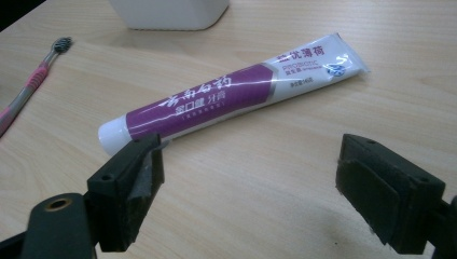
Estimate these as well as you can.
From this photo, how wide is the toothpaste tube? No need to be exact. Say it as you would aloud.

Thirty millimetres.

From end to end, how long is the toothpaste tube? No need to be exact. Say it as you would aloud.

One hundred ninety-seven millimetres.

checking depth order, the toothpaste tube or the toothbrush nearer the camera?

The toothpaste tube.

